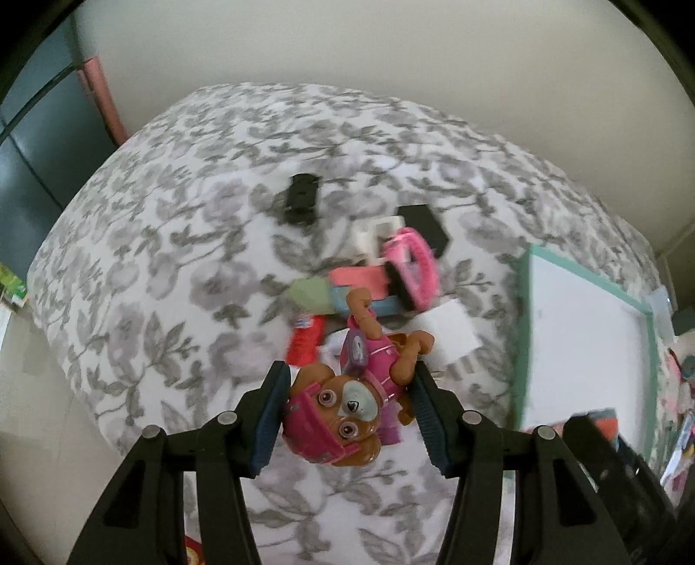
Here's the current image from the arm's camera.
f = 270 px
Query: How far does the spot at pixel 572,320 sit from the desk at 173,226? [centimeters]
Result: About 49 centimeters.
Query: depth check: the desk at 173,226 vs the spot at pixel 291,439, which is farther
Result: That's the desk at 173,226.
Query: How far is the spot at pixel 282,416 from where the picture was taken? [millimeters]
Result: Estimated at 97 millimeters.
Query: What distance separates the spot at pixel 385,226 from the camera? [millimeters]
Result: The spot at pixel 385,226 sits about 238 millimeters away.
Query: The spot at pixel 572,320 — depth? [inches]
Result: Its depth is about 9 inches.
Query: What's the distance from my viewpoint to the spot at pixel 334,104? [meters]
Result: That's 0.39 meters.
